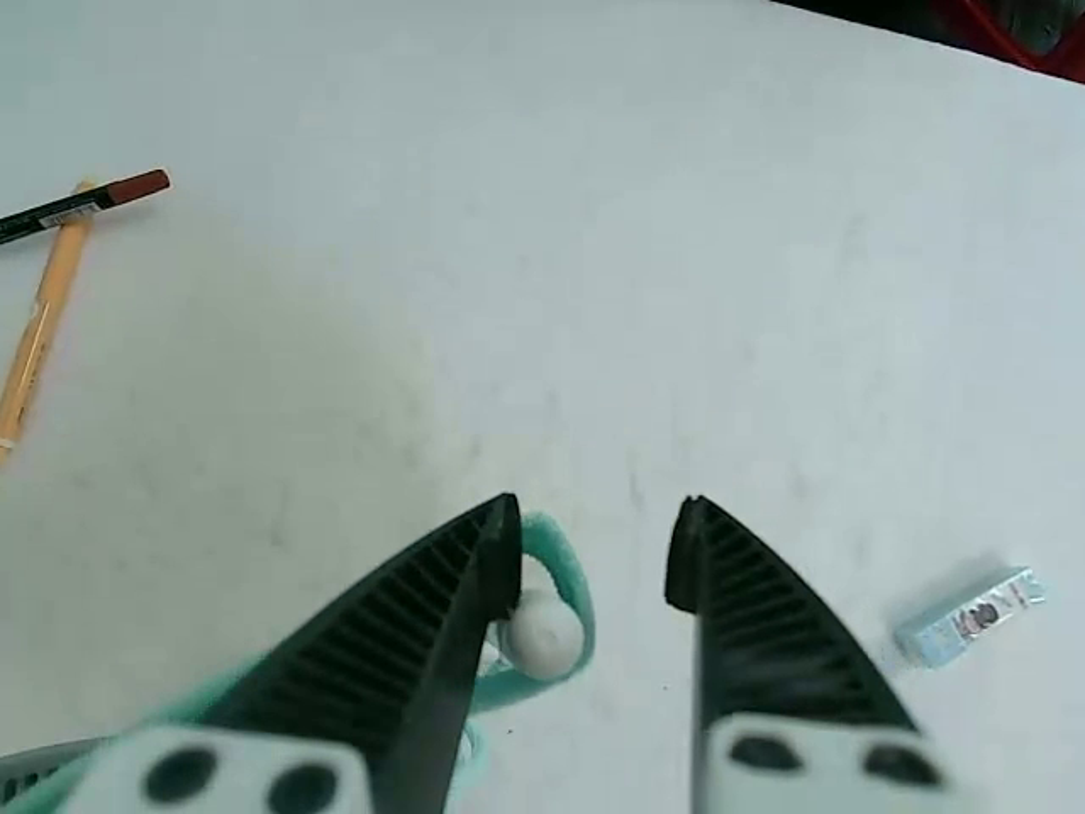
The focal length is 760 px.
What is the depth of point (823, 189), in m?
0.377
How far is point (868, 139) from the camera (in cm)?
38.4
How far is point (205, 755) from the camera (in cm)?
7.5
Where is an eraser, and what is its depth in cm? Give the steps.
Location: (967, 616)
Opposite edges: (902, 654), (1038, 582)
Size in the image = √((1038 - 902)² + (654 - 582)²) = 154 px
Actual size ≈ 6.9 cm
Depth = focal length × actual size / size in the image = 760 × 6.9 / 154 = 34.1 cm
